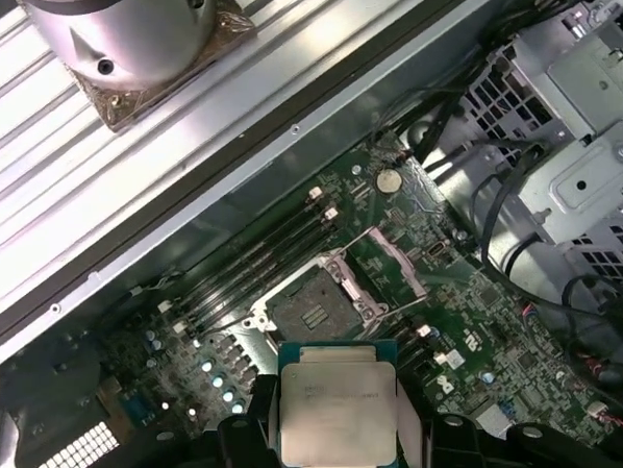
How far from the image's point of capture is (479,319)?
0.33 meters

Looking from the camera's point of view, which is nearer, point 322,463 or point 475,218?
point 322,463

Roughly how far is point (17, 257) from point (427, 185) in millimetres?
363

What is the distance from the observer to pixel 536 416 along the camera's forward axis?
324mm

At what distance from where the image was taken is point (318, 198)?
32.9cm

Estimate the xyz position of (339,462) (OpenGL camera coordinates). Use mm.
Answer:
(10, -84, -151)

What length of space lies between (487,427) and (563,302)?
0.11 m

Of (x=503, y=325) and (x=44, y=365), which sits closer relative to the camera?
(x=44, y=365)

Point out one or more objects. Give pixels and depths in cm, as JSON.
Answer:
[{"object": "cpu cover", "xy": [407, 270], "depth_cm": 33.3}]

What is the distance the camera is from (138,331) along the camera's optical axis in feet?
1.10

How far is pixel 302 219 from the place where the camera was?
1.101ft

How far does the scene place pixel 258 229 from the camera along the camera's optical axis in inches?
13.26

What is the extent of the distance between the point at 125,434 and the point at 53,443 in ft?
0.21

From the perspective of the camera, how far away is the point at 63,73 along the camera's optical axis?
37.3cm

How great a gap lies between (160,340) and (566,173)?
316mm

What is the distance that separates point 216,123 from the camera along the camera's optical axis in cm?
37.1

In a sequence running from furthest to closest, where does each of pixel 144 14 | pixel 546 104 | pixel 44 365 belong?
1. pixel 144 14
2. pixel 546 104
3. pixel 44 365

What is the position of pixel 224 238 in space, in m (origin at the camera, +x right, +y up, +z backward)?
(-0.070, -0.003, -0.333)
